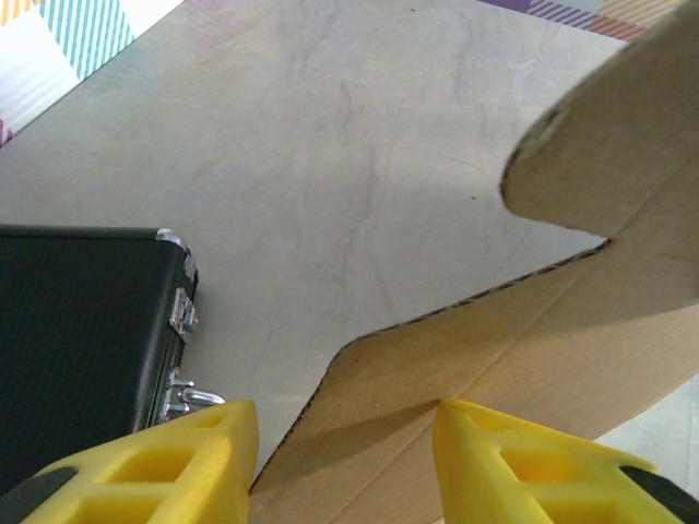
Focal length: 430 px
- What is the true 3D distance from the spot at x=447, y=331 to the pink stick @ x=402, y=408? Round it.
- no pink stick in this image
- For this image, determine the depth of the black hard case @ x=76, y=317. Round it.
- 24 centimetres
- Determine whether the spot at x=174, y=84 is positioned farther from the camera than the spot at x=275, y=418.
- yes
